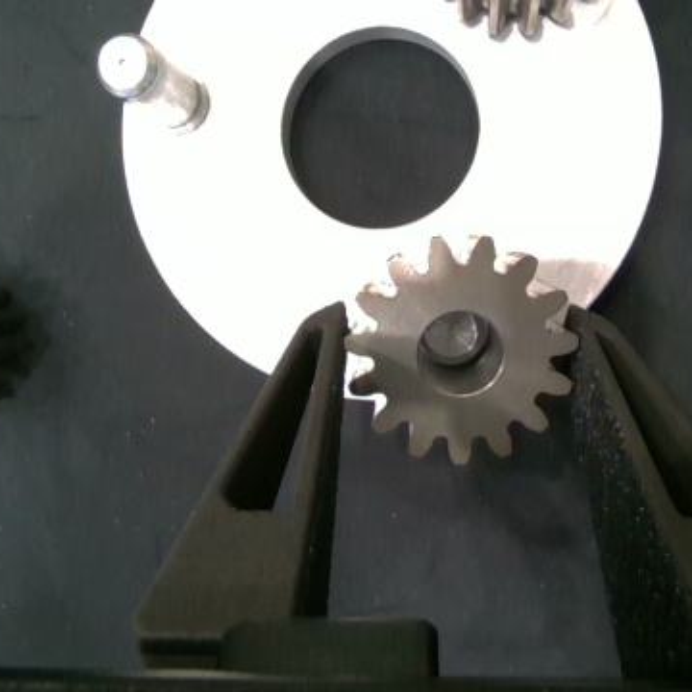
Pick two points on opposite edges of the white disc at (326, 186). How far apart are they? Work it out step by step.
Real size ≈ 13.4 cm
Endpoints: (129, 186), (650, 186)
Size in the image = 650 − 129 = 521 px
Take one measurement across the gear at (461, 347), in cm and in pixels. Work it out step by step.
Real size ≈ 3.5 cm
Endpoints: (439, 239), (479, 436)
Size in the image = √((479 − 439)² + (436 − 239)²) = 201 px
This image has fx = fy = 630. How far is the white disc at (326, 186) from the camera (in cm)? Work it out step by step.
Distance from the camera = focal length × real size ÷ size in the image = 630 × 13.4 ÷ 521 = 16.2 cm
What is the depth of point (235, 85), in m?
0.162
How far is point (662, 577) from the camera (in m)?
0.075
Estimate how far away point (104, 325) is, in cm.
17.6
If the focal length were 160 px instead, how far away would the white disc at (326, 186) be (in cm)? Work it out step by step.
Distance from the camera = focal length × real size ÷ size in the image = 160 × 13.4 ÷ 521 = 4.1 cm
